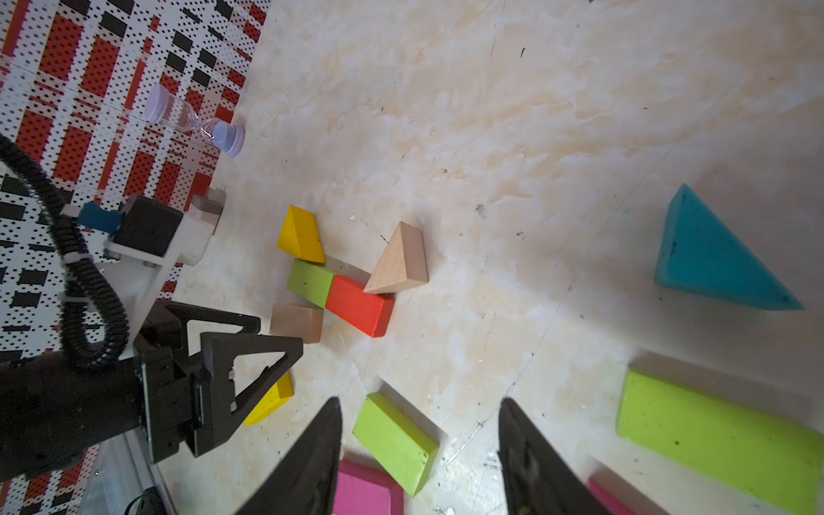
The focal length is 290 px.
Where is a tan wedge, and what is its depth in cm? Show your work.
Pixel: (400, 263)
Endpoints: (382, 255), (428, 279)
Span in pixels = √((428 − 382)² + (279 − 255)²) = 52 px
Real span ≈ 3.9 cm
Distance = focal length × real span ÷ span in pixels = 290 × 3.9 ÷ 52 = 21.8 cm
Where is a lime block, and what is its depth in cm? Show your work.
Pixel: (394, 441)
Endpoints: (361, 410), (429, 474)
Span in pixels = √((429 − 361)² + (474 − 410)²) = 93 px
Real span ≈ 6.1 cm
Distance = focal length × real span ÷ span in pixels = 290 × 6.1 ÷ 93 = 19.0 cm
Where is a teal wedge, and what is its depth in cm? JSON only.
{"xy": [713, 259], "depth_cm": 11.8}
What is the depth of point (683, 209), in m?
0.126
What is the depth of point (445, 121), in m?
0.237
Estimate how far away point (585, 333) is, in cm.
16.2
